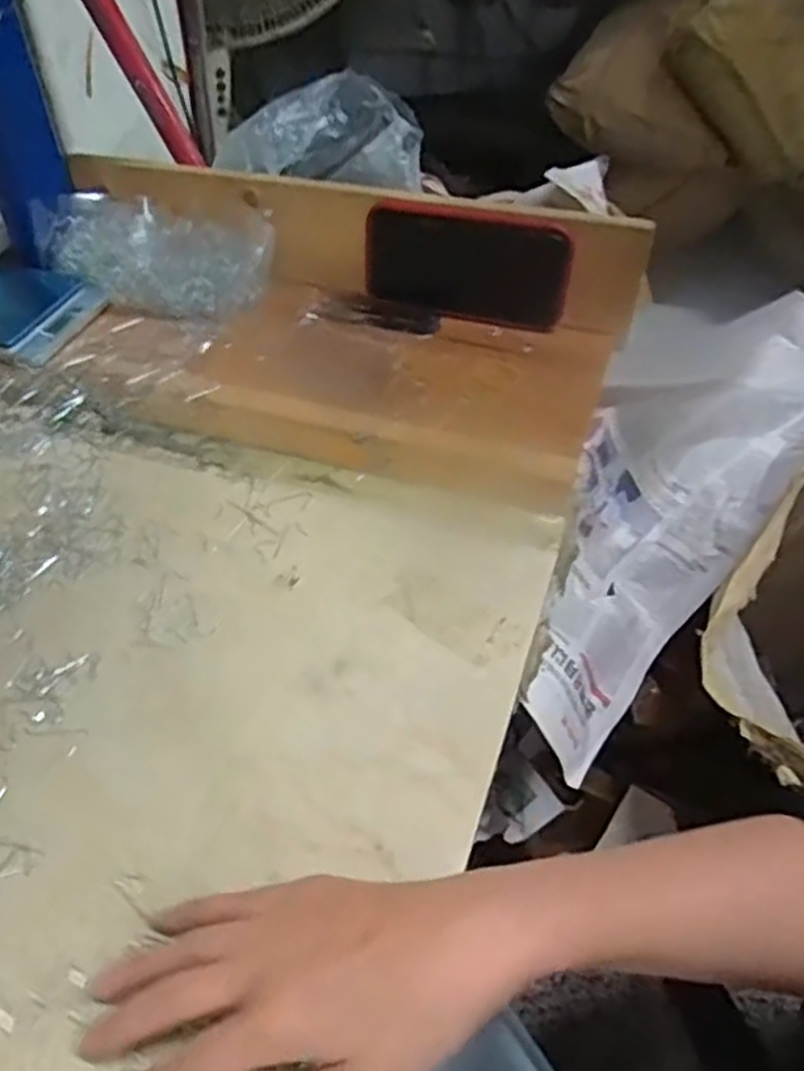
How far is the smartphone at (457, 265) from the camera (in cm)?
60.5
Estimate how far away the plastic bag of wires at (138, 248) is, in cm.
67.0
